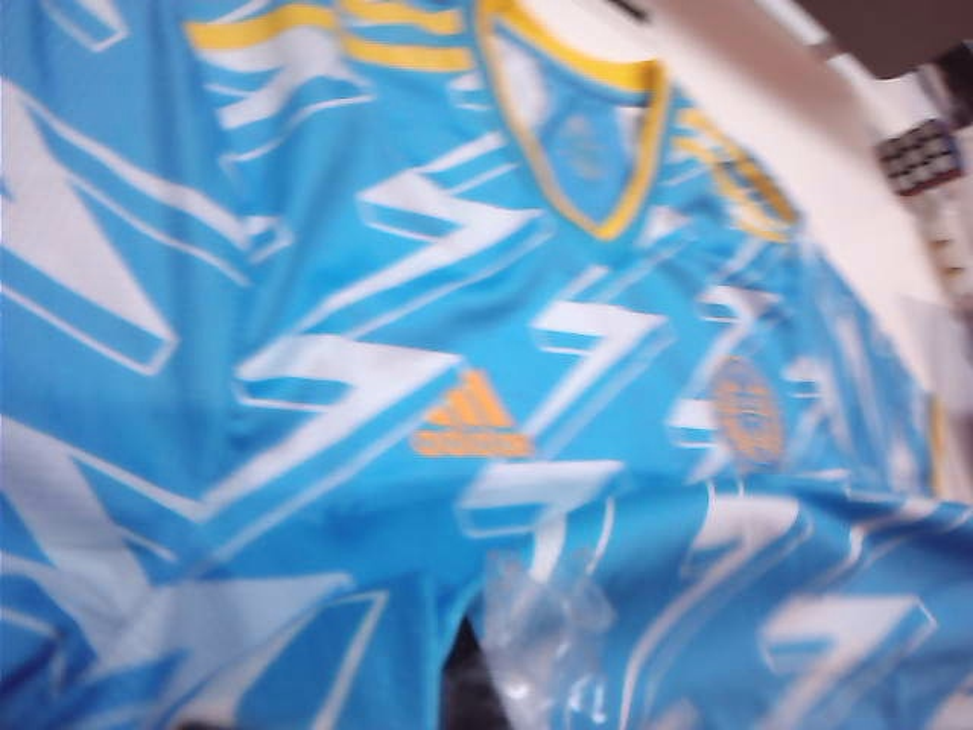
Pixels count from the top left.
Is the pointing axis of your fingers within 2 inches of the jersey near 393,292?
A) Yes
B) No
A
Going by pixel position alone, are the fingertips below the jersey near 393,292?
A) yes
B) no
A
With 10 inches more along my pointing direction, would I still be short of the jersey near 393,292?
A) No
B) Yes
A
